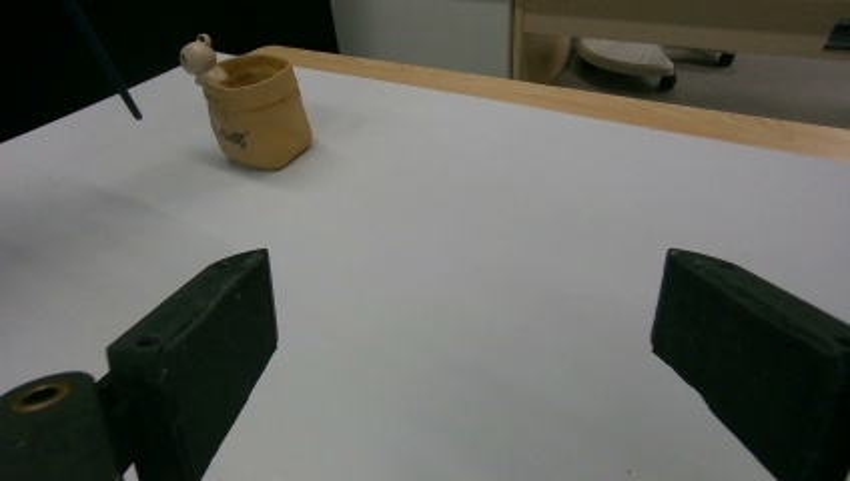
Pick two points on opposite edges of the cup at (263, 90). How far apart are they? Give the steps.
Real size ≈ 7.8 cm
Endpoints: (210, 117), (293, 76)
Apparent size = √((293 - 210)² + (117 - 76)²) = 93 px
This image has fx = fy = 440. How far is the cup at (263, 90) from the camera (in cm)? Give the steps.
Distance from the camera = focal length · real size / apparent size = 440 · 7.8 / 93 = 36.9 cm
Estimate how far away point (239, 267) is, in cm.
8.2
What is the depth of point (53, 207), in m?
0.371
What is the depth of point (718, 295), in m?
0.078
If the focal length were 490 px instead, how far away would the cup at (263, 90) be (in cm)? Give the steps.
Distance from the camera = focal length · real size / apparent size = 490 · 7.8 / 93 = 41.1 cm
